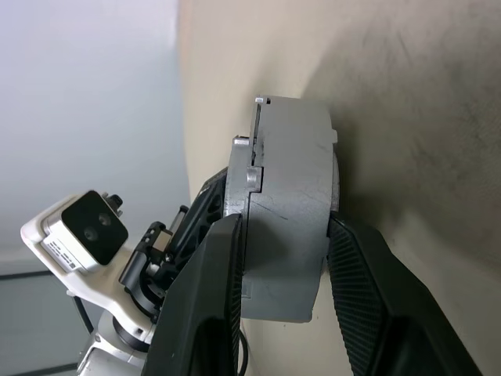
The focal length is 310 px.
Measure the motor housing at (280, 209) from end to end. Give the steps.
Physical size: about 7.9 cm
Edge pixels: (269, 321), (291, 98)
Size in pixels = sqrt((291 - 269)^2 + (321 - 98)^2) = 224 px
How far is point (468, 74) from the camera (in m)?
0.07
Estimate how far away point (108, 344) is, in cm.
22.1
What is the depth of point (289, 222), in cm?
9.2
